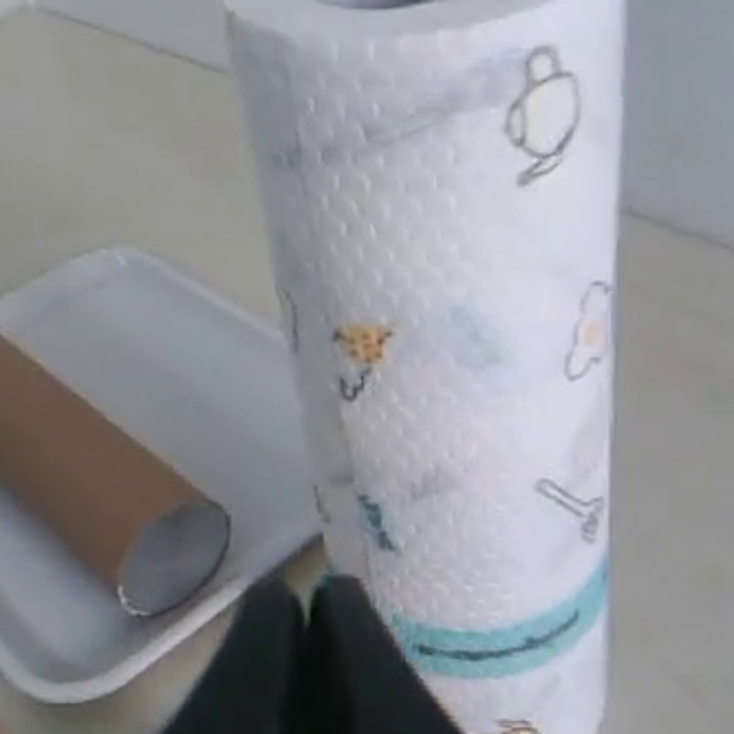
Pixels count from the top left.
Which way does the cardboard tube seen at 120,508 slide in the picture if it's pulled toward the white paper towel roll, right or left? right
If the cardboard tube and the white paper towel roll were lined up directly in front of the lens without changing how far each is from it, which would be at least partly hidden, the white paper towel roll or the cardboard tube? the cardboard tube
Suppose the white paper towel roll and the cardboard tube were aligned directly in front of the lens, one behind the other. Which would be hidden, the cardboard tube or the white paper towel roll? the cardboard tube
If I drag the cardboard tube straight away from the white paper towel roll, which way does it move in the image, right or left? left
Looking at this photo directly, which side of the picture is the white tray seen at 181,369 on, right or left? left
